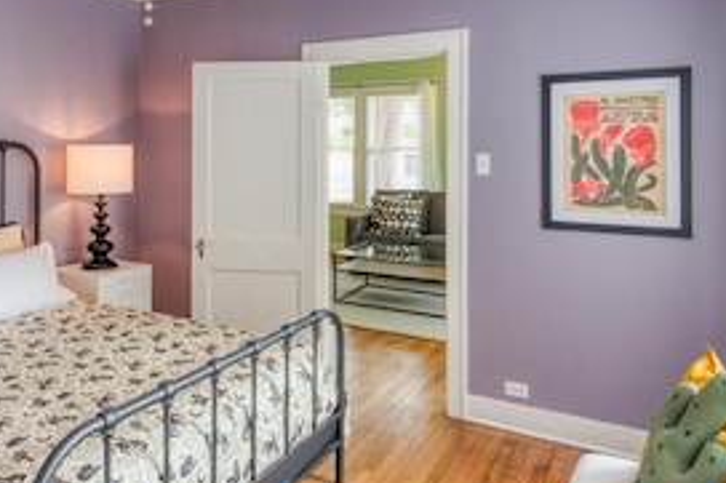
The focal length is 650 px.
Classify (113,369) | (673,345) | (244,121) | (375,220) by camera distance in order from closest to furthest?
1. (113,369)
2. (673,345)
3. (244,121)
4. (375,220)

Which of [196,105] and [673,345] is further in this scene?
[196,105]

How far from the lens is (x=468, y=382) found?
379 cm

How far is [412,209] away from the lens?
22.3 ft

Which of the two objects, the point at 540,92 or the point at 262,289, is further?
the point at 262,289

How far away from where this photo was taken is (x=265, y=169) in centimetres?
398

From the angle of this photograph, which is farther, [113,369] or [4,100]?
[4,100]

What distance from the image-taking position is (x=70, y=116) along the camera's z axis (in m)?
3.92

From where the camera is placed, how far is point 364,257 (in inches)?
246

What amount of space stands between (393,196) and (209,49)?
3.13 meters

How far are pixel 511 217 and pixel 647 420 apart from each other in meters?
1.12

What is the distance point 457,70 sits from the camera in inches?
140

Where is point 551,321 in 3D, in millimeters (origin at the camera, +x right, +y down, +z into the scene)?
(928, 373, 3570)

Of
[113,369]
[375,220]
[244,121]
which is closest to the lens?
[113,369]

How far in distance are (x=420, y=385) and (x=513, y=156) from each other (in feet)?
5.34

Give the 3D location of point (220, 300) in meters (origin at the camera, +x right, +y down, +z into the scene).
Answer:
(-0.95, 0.35, 4.20)

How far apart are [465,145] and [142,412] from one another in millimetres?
2257

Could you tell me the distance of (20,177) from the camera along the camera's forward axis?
3.65 meters

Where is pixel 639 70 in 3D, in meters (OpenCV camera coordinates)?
(1.29, -0.84, 3.20)

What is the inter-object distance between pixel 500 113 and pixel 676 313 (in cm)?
125

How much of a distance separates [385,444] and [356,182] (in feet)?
14.1

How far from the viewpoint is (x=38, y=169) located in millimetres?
3704

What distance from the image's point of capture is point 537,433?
3682 mm
